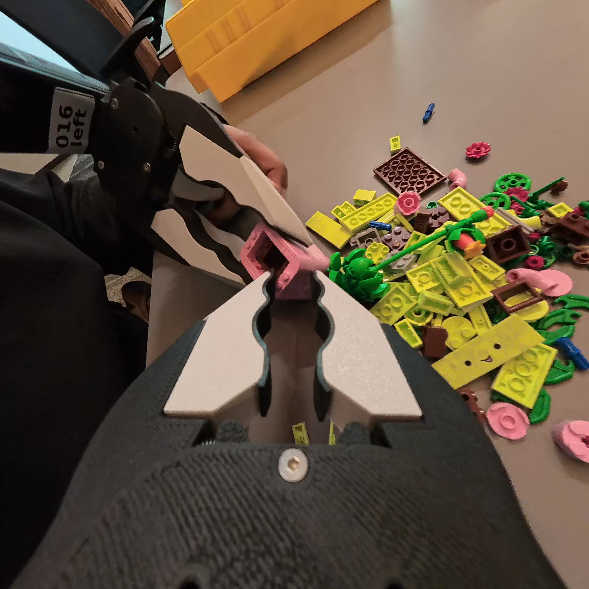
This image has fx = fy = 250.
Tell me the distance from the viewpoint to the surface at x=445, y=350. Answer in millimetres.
134 millimetres
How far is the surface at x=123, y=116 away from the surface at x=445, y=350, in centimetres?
24.0 centimetres
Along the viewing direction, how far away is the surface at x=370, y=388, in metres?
0.069 metres
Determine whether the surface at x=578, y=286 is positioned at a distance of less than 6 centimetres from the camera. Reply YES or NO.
NO
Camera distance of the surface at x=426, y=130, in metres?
0.212 metres
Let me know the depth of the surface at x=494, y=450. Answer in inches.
2.2 inches
